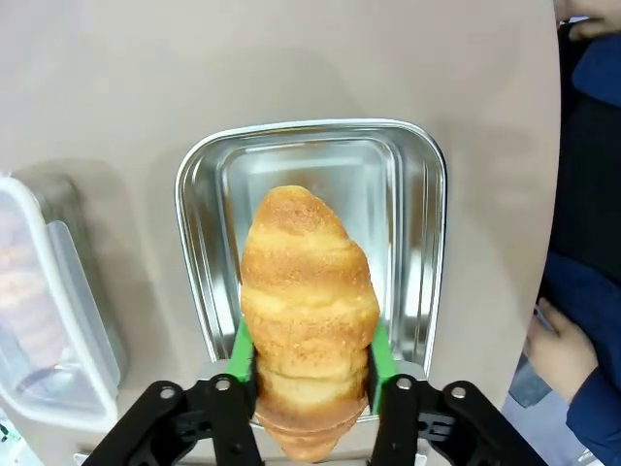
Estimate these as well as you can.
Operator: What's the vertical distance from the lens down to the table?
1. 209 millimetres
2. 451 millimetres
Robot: 1
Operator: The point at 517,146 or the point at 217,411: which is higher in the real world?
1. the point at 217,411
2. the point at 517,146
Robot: 1
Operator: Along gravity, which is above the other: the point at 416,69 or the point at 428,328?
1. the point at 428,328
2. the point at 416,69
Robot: 1
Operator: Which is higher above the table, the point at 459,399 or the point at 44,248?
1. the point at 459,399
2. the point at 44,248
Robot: 1
